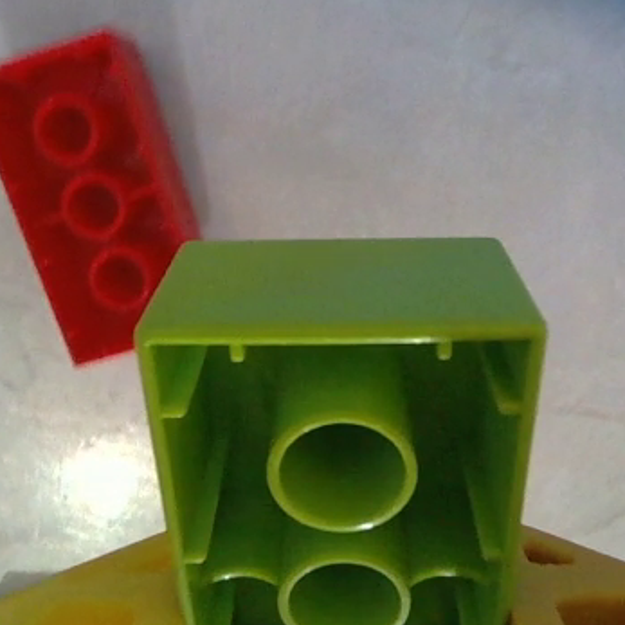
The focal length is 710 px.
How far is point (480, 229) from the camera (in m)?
0.168
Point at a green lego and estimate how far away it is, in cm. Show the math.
Position in the image: (341, 386)
Endpoints: (161, 483), (523, 483)
Apparent size = 523 − 161 = 362 px
Actual size ≈ 3.3 cm
Depth = focal length × actual size / apparent size = 710 × 3.3 / 362 = 6.5 cm
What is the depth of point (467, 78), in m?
0.160
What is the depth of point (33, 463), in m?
0.184
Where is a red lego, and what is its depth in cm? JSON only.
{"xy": [69, 114], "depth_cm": 14.3}
